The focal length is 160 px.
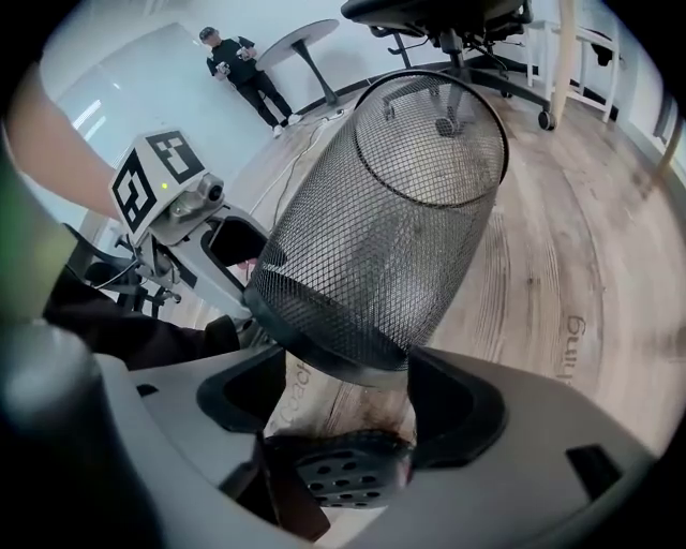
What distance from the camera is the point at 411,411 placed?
0.556ft

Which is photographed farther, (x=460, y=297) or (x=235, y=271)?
(x=235, y=271)

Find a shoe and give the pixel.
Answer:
(344, 476)

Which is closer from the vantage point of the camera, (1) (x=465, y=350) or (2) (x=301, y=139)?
(1) (x=465, y=350)

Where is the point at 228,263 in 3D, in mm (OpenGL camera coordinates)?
(-164, 9, -197)

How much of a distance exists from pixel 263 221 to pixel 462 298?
664 millimetres

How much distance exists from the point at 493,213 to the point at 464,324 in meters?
0.206

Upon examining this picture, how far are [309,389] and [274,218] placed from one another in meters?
0.537

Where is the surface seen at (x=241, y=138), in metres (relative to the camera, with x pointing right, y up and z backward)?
(-1.267, 1.586, -1.438)

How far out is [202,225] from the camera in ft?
0.422

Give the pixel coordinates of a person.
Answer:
[242,64]

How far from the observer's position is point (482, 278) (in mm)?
199

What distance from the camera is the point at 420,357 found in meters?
0.074

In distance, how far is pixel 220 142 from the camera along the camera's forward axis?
1.254 metres

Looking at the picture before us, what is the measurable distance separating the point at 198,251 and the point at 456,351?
0.312m

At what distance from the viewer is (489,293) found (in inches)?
7.37

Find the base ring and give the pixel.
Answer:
(344, 360)

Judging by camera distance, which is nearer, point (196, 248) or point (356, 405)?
point (196, 248)

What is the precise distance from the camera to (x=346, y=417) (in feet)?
0.653

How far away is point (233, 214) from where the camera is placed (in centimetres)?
17.0
